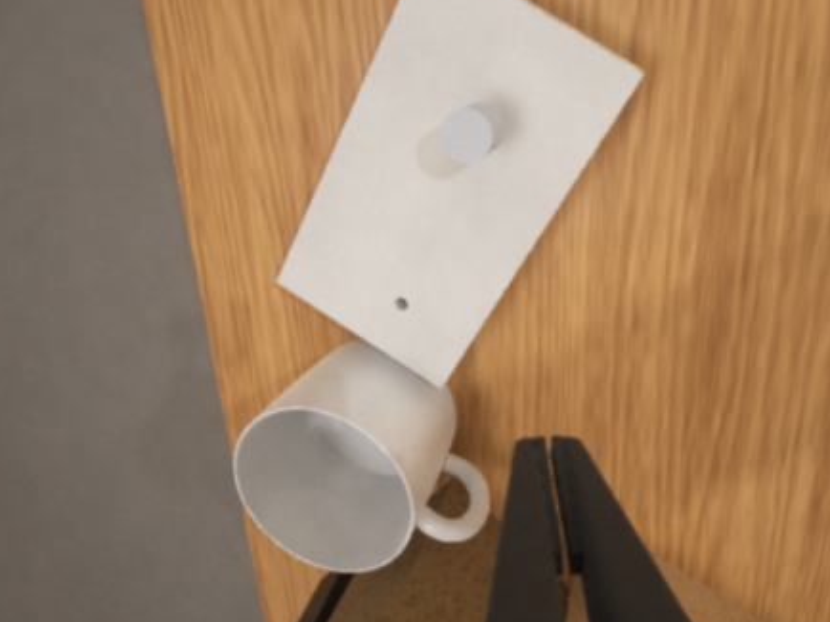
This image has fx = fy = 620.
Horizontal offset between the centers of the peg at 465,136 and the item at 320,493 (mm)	174 millimetres
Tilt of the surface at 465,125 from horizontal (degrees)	0°
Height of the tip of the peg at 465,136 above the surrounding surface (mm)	25 millimetres
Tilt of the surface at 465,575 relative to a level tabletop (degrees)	90°
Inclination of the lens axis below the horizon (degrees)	59°
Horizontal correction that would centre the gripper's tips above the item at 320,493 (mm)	179 millimetres
